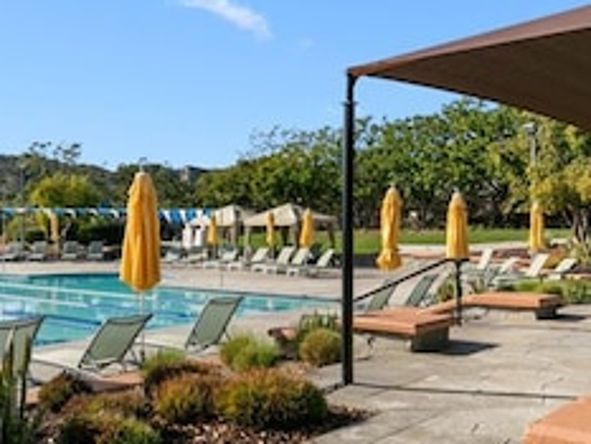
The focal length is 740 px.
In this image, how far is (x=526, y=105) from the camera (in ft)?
27.1

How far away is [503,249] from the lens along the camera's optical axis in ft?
98.1

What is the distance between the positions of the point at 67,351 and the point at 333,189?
27.2 m

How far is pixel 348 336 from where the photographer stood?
7053mm

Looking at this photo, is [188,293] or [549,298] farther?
[188,293]

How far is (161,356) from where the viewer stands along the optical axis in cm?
726

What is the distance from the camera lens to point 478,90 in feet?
24.0

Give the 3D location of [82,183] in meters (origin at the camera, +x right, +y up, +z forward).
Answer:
(-11.14, 1.97, 37.19)

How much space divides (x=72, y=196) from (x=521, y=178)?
2280 centimetres

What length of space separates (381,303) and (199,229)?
67.8 ft

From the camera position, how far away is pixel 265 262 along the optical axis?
2539 centimetres

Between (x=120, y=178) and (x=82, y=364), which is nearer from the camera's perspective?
(x=82, y=364)

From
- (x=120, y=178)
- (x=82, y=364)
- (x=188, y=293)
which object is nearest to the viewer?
(x=82, y=364)

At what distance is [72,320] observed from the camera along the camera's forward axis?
1567 cm

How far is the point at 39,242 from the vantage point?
3549 cm

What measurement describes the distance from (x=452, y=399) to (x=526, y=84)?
3049 millimetres

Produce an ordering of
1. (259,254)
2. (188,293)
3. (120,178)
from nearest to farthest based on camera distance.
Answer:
(188,293)
(259,254)
(120,178)

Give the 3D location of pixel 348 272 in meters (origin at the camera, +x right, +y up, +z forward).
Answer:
(0.47, -0.47, 6.93)

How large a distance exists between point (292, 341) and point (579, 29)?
5012mm

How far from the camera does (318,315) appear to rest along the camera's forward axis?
9.46 m

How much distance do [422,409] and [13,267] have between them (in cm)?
2269

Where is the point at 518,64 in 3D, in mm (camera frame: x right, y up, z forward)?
(1849, 1329, 6398)

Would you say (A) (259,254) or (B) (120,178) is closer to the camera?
(A) (259,254)
